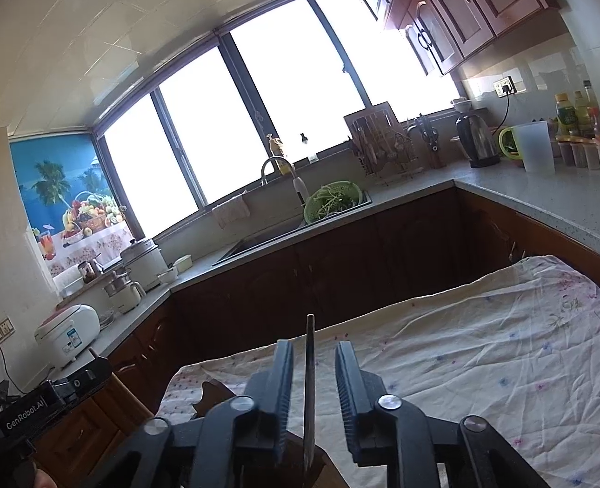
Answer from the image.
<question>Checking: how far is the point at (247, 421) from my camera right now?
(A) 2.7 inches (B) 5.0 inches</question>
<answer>A</answer>
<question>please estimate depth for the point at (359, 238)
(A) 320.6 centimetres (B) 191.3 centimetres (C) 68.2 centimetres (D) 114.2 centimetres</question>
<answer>D</answer>
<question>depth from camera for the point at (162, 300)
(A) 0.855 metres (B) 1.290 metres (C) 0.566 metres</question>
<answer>B</answer>
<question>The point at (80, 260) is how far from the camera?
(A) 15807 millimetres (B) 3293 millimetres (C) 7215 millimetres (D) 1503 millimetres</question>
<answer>D</answer>
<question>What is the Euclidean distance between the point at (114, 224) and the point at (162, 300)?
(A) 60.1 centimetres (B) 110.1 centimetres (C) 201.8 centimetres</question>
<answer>B</answer>
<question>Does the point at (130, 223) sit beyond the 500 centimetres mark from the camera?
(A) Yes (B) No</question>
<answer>B</answer>
